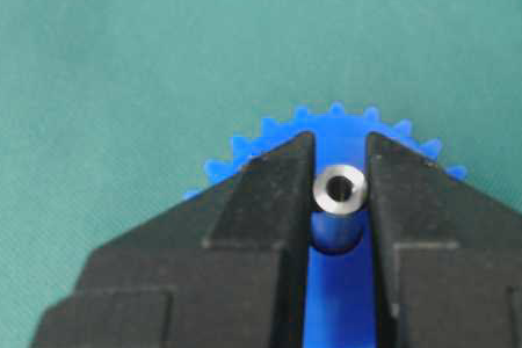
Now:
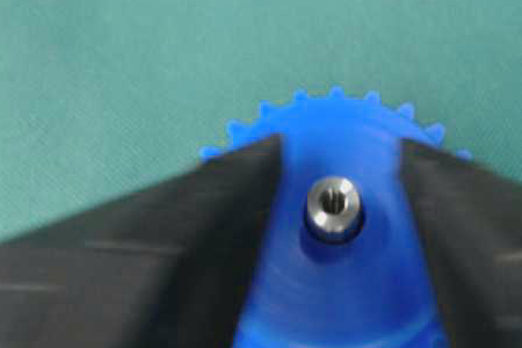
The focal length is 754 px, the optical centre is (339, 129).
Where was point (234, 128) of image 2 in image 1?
[237, 141]
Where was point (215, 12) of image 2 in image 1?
[219, 28]
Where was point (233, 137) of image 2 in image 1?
[235, 150]
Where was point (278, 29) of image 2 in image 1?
[281, 45]
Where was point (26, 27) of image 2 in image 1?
[36, 42]
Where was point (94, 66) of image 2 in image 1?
[102, 80]
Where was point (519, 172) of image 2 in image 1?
[512, 184]
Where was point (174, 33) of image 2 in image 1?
[179, 48]
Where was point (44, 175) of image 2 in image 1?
[54, 186]
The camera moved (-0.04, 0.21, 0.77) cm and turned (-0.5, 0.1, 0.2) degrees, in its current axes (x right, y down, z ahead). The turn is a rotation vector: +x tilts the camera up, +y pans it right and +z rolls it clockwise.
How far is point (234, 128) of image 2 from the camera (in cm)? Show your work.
Match in image 1: (237, 141)
Lens distortion: small
Corrected for the turn = (237, 141) rotated by (0.5, -0.1, -0.2) degrees = (236, 135)
Shift in y = 135 - 128 = 7 px, too small to triangulate
Estimated depth ≈ 19.2 cm
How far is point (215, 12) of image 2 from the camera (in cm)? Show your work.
Match in image 1: (219, 28)
Lens distortion: small
Corrected for the turn = (219, 28) rotated by (0.5, -0.1, -0.2) degrees = (217, 22)
Shift in y = 22 - 12 = 10 px
Pixels from centre = 22 - 129 = -107 px
Depth = (focal length * move down - pixels from centre * move ahead) / shift = (754 * 0.21 - (-107) * 0.77) / 10 = (158.34 - (-82.39)) / 10 = 240.73 / 10 = 24.1 cm
